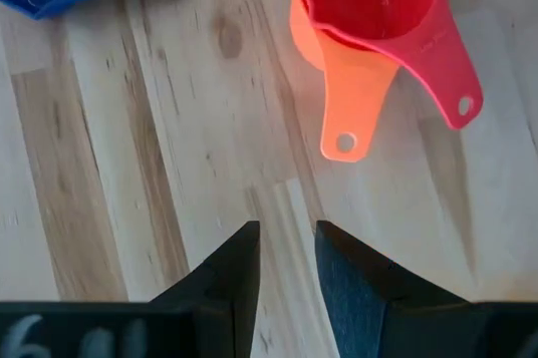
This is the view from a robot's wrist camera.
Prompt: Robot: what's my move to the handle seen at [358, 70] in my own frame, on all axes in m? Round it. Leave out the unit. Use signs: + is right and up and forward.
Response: (0.04, 0.05, 0.09)

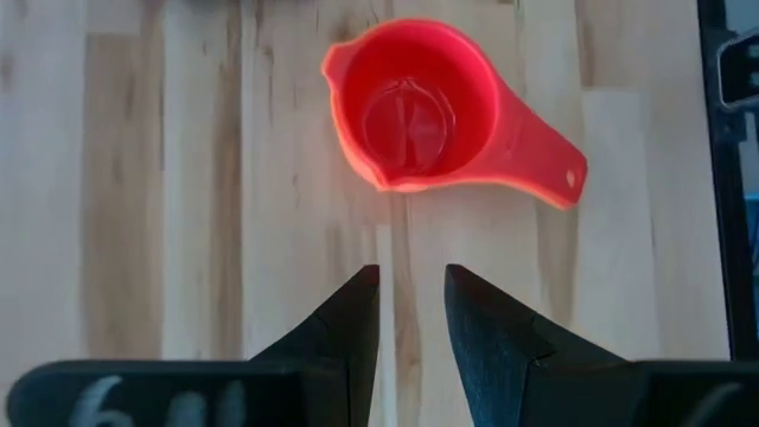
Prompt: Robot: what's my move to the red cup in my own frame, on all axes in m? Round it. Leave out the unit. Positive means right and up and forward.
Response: (0.02, 0.03, 0.14)

